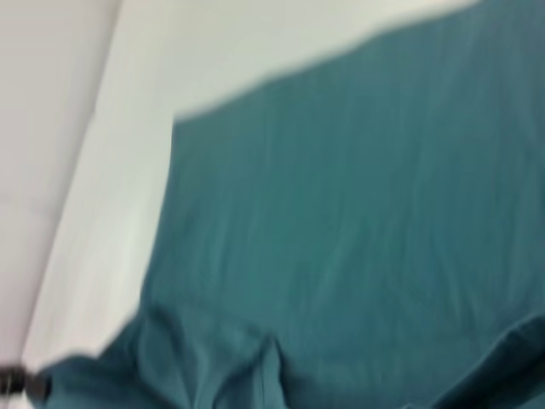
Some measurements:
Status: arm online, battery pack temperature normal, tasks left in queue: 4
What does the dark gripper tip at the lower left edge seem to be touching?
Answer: It seems to be touching the edge of the teal cloth.
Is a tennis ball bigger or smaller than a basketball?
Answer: A tennis ball is smaller than a basketball.
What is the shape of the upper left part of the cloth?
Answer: It comes to a corner, with two fairly straight edges meeting there.
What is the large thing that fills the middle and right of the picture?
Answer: A teal piece of fabric
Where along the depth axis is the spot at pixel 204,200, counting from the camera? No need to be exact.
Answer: 58 centimetres
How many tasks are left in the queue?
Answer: 4 tasks
